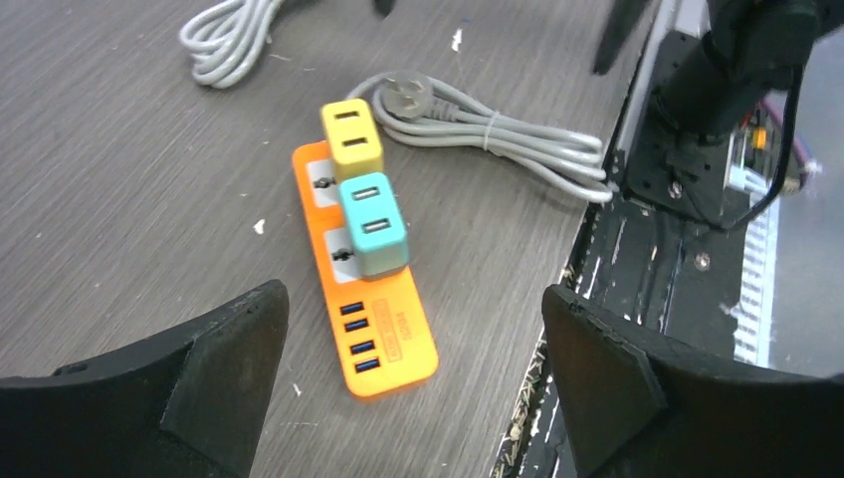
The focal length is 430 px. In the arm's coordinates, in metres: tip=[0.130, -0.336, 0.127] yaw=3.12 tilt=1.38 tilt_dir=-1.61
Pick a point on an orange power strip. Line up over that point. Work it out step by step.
Orange power strip: pixel (376, 313)
Where the gripper would land: (404, 353)
Offset right in the image ≈ -0.015 m
Offset up in the image ≈ 0.021 m
Image right, in the arm's axes = (cos(yaw), sin(yaw)) = (cos(3.12), sin(3.12)) = (-1.000, 0.022)
Image up, in the arm's axes = (-sin(yaw), cos(yaw)) = (-0.022, -1.000)
Move = offset right × image right + offset up × image up = -0.015 × (-1.000, 0.022) + 0.021 × (-0.022, -1.000) = (0.015, -0.021) m
New position = tip + move = (0.130, -0.336) + (0.015, -0.021) = (0.145, -0.357) m
Length of the move = √(0.015² + (-0.021)²) = 0.026 m
Lined up before the move (within 0.02 m)? 0.026 ≥ 0.02, so no
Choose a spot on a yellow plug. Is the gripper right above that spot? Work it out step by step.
Yellow plug: pixel (349, 128)
Where the gripper would land: (404, 353)
Offset right in the image ≈ -0.032 m
Offset up in the image ≈ 0.102 m
Image right, in the arm's axes = (cos(yaw), sin(yaw)) = (cos(3.12), sin(3.12)) = (-1.000, 0.022)
Image up, in the arm's axes = (-sin(yaw), cos(yaw)) = (-0.022, -1.000)
Move = offset right × image right + offset up × image up = -0.032 × (-1.000, 0.022) + 0.102 × (-0.022, -1.000) = (0.030, -0.103) m
New position = tip + move = (0.130, -0.336) + (0.030, -0.103) = (0.160, -0.439) m
Length of the move = √(0.030² + (-0.103)²) = 0.107 m
Lined up (within 0.02 m)? 0.107 ≥ 0.02, so no
